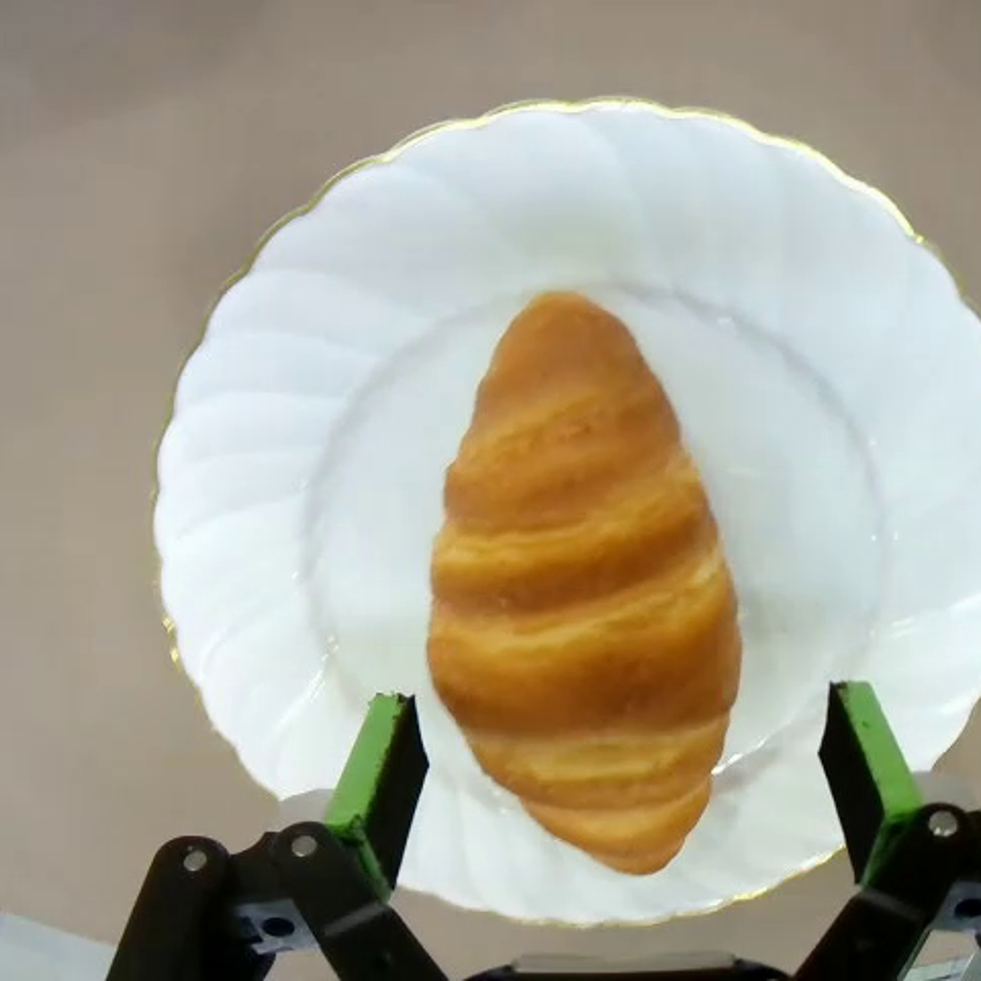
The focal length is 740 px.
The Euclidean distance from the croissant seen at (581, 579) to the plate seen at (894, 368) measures 8 centimetres.
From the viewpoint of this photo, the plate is 15 centimetres away.
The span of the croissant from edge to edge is 6 centimetres.
